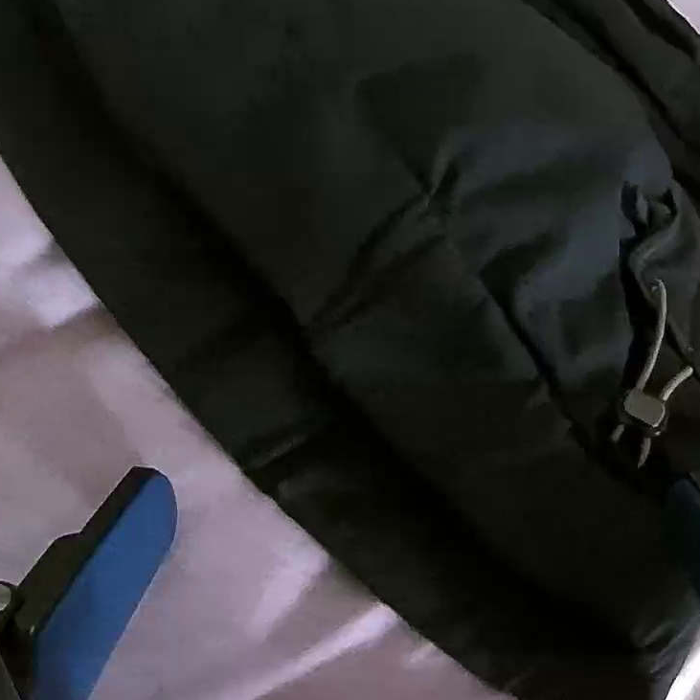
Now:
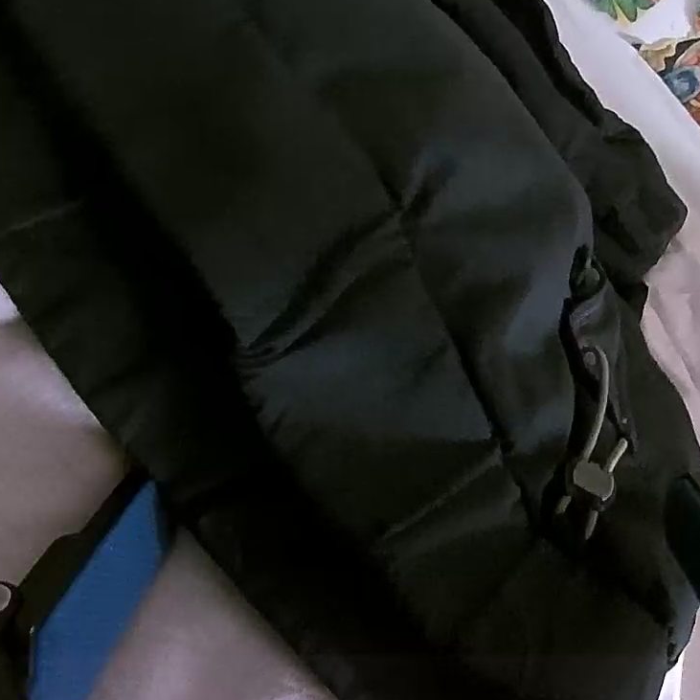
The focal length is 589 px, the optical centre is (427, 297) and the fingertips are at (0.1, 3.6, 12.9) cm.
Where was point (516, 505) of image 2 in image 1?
[567, 435]
